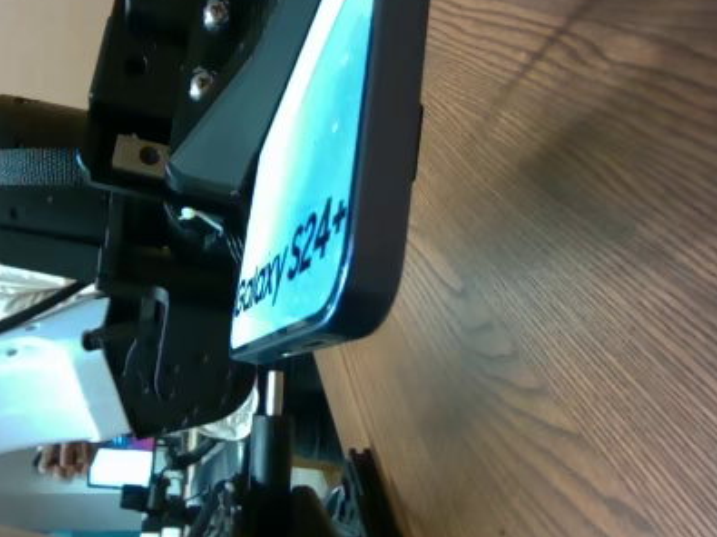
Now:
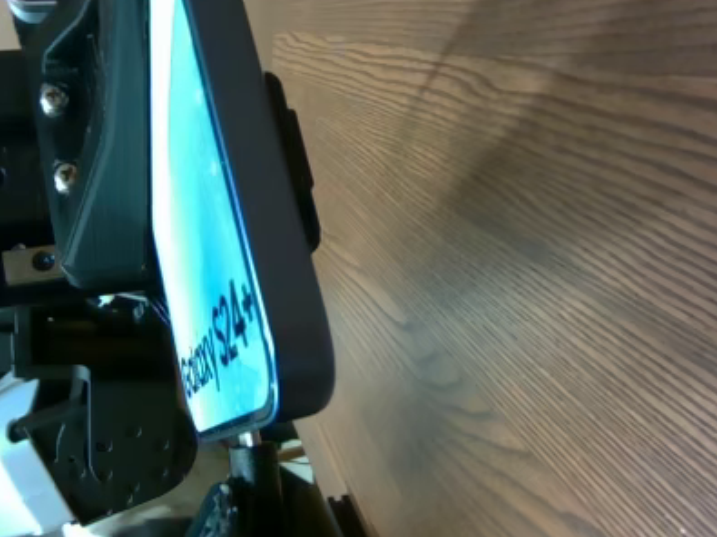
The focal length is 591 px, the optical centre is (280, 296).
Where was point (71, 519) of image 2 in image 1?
[128, 432]
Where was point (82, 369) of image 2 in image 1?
[160, 290]
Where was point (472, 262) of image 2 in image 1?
[548, 237]
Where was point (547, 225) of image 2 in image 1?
[642, 209]
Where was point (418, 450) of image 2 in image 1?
[455, 417]
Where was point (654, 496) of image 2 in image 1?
[714, 494]
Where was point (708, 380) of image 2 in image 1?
out of view
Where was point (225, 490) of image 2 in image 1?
on the gripper
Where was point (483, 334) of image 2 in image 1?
[548, 311]
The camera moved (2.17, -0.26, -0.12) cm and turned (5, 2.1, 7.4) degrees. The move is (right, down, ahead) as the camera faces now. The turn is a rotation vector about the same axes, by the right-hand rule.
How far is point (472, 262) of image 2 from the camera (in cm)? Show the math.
Same point in image 1: (548, 237)
Lens distortion: small
Corrected for the turn = (548, 237) rotated by (-5, -2.1, -7.4) degrees = (514, 257)
Parallax in x = 514 - 472 = 42 px
Pixels from centre = 514 - 280 = 234 px
Depth = (focal length × move right - pixels from centre × move ahead) / parallax = (591 × 2.17 - 234 × (-0.12)) / 42 = (1282.47 - (-28.08)) / 42 = 1310.55 / 42 = 31.2 cm
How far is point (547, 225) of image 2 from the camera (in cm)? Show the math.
Same point in image 1: (642, 209)
Lens distortion: small
Corrected for the turn = (642, 209) rotated by (-5, -2.1, -7.4) degrees = (598, 219)
Parallax in x = 598 - 547 = 51 px
Pixels from centre = 598 - 280 = 318 px
Depth = (focal length × move right - pixels from centre × move ahead) / parallax = (591 × 2.17 - 318 × (-0.12)) / 51 = (1282.47 - (-38.16)) / 51 = 1320.63 / 51 = 25.9 cm
